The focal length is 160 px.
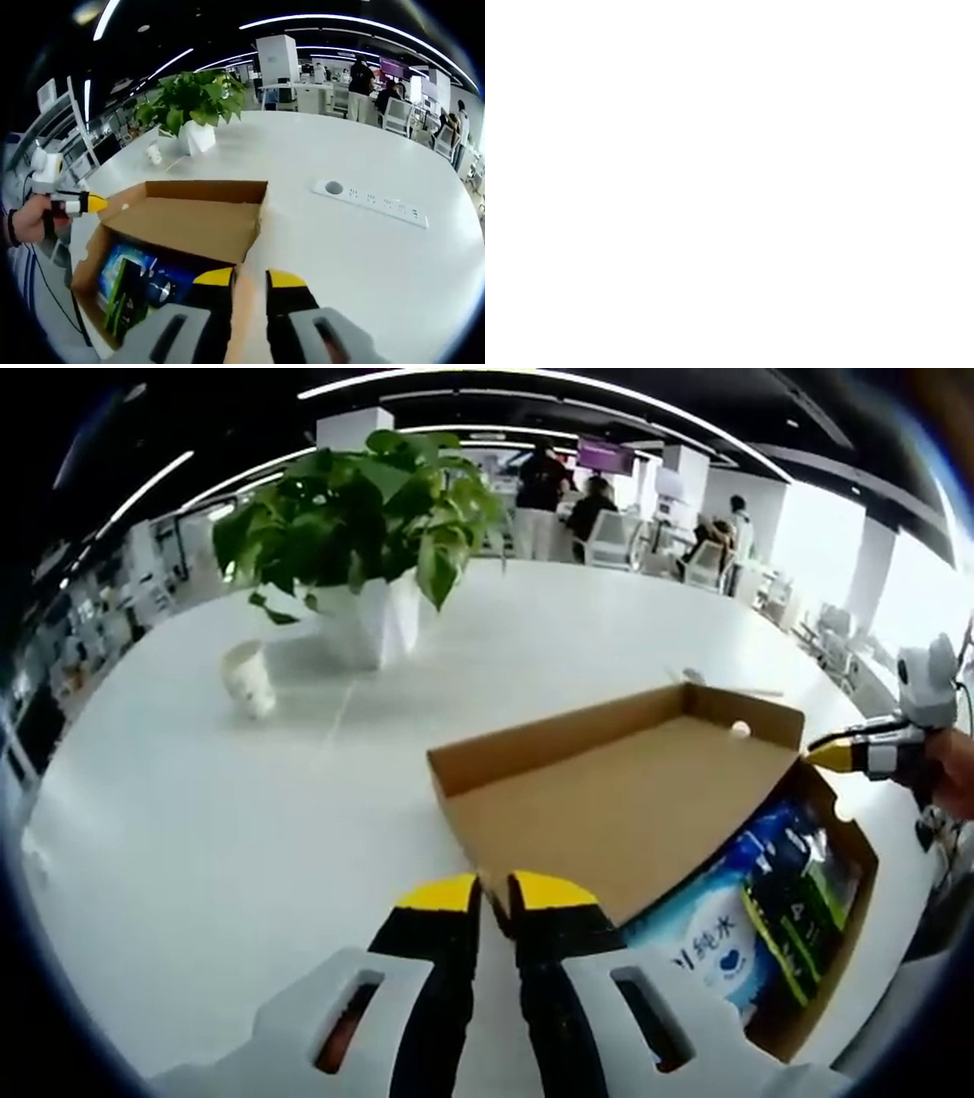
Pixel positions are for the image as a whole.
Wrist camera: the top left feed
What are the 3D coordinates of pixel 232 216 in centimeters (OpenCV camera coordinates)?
(-2.4, 3.2, 23.5)

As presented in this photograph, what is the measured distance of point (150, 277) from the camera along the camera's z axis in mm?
141

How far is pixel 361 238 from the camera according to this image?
209 mm

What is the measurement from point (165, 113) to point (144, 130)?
512.8 centimetres

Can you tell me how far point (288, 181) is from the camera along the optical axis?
34.2 cm

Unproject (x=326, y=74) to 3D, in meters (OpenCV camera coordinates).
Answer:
(2.586, -4.067, 3.782)

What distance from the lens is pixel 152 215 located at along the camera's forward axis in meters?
0.248

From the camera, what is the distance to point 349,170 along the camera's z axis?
337 millimetres

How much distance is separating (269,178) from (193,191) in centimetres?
17.0

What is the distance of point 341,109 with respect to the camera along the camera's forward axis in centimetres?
211.7

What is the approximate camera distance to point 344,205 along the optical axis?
10.48 inches

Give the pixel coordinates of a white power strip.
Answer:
(371, 203)

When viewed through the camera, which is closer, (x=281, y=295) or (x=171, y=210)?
(x=281, y=295)

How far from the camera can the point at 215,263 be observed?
135 millimetres

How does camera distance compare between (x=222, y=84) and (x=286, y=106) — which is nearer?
(x=222, y=84)

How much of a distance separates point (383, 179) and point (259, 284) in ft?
1.219

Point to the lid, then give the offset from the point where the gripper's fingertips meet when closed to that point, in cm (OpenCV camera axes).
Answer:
[182, 223], offset (-11.1, -1.2, 9.3)

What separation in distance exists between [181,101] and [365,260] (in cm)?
55.8

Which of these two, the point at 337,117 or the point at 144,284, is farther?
the point at 337,117
